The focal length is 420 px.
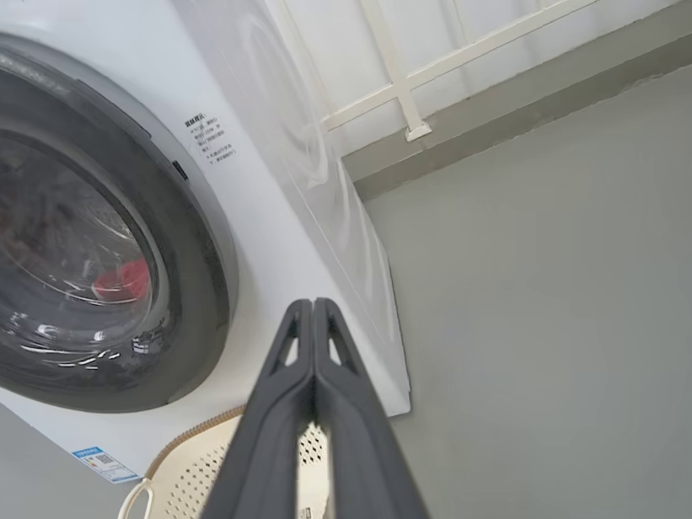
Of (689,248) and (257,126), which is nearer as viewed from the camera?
(257,126)

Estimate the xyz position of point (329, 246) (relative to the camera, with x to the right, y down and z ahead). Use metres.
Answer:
(-0.021, -0.015, 0.499)

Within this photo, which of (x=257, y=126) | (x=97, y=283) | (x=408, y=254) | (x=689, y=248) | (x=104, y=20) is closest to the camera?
(x=104, y=20)

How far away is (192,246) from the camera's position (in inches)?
15.63

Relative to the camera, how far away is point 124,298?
1.664ft

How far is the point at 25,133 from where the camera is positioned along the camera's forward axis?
1.142 ft

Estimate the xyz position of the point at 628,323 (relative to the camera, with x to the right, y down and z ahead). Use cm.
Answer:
(38.4, 8.9, 59.9)

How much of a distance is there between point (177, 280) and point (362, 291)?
248mm

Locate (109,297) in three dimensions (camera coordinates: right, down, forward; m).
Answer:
(-0.310, 0.050, 0.510)

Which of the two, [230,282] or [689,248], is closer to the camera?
[230,282]

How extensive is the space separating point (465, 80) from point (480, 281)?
831 mm

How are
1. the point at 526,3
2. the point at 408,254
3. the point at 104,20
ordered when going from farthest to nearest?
the point at 526,3, the point at 408,254, the point at 104,20

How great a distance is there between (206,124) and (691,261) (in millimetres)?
685

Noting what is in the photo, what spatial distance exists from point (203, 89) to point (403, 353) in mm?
509

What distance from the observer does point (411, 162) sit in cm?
122.7

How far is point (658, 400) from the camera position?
1.651 ft

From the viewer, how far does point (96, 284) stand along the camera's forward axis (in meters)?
0.501

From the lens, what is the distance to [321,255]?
45.4 cm

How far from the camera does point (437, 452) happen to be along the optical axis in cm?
56.0

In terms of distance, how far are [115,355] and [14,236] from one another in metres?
0.193

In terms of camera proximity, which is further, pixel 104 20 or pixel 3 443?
pixel 3 443

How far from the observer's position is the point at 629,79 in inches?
43.24

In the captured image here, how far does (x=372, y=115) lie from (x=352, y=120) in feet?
0.217
